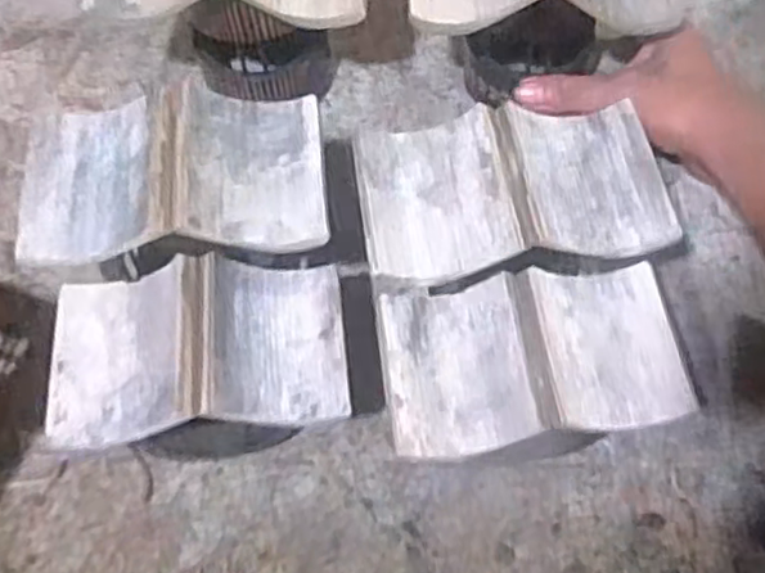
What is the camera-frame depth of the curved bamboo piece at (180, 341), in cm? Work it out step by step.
Edges: (49, 365), (345, 331)
Physical span across the view ~ 13.6 cm
Span in the image = sqrt((345 - 49)**2 + (365 - 331)**2) = 298 px
Focal length ~ 870 px
Depth = focal length * physical span / span in the image = 870 * 13.6 / 298 = 39.7 cm
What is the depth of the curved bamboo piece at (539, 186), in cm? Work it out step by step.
Edges: (360, 218), (664, 180)
Physical span across the view ~ 13.9 cm
Span in the image = sqrt((664 - 360)**2 + (218 - 180)**2) = 306 px
Depth = focal length * physical span / span in the image = 870 * 13.9 / 306 = 39.5 cm
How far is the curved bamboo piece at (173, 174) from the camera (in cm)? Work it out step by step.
Edges: (21, 182), (323, 160)
Physical span across the view ~ 13.6 cm
Span in the image = sqrt((323 - 21)**2 + (182 - 160)**2) = 303 px
Depth = focal length * physical span / span in the image = 870 * 13.6 / 303 = 39.0 cm
